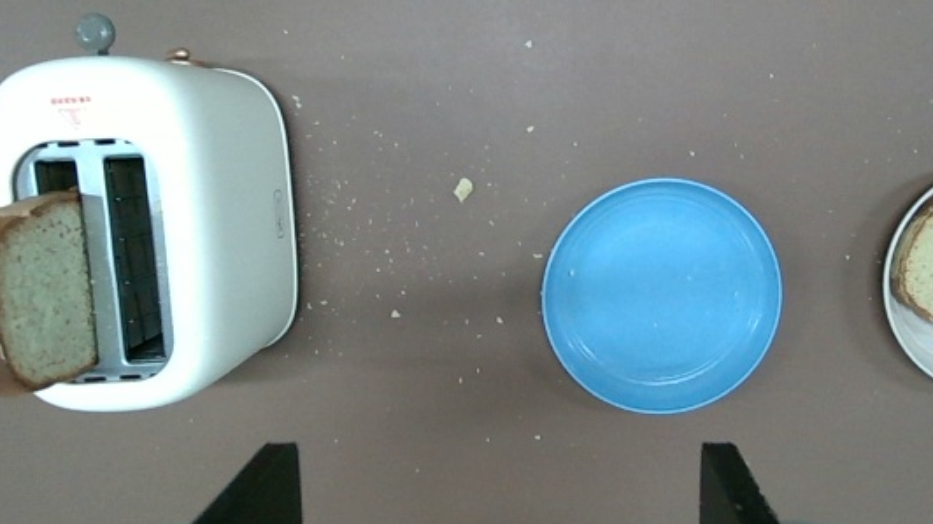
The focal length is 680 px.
**Question:** Going by the picture, should the toaster be shifted left or right to make it more off-centre?
a: right b: left
**Answer:** b: left

**Question:** Turn this photo upside down. Is the gripper then to the right or left of the toaster?
a: right b: left
**Answer:** b: left

